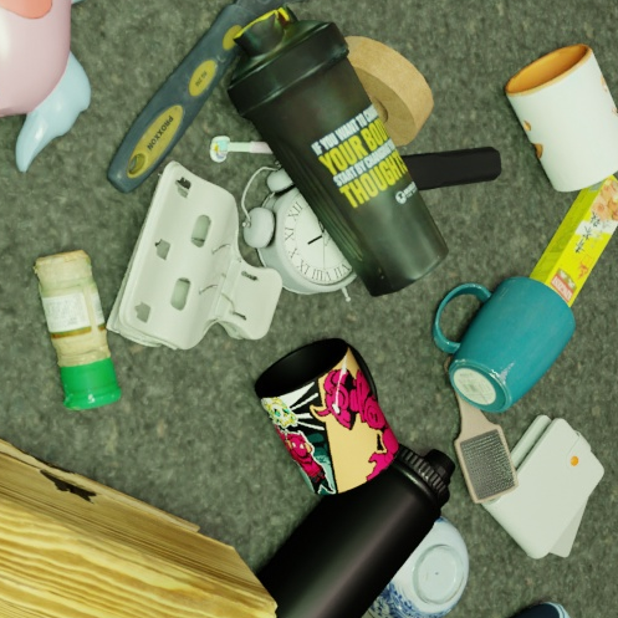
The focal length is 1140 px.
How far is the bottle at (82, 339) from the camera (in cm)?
81.5
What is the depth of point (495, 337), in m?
0.966
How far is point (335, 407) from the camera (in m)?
0.887
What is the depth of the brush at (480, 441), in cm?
102.9
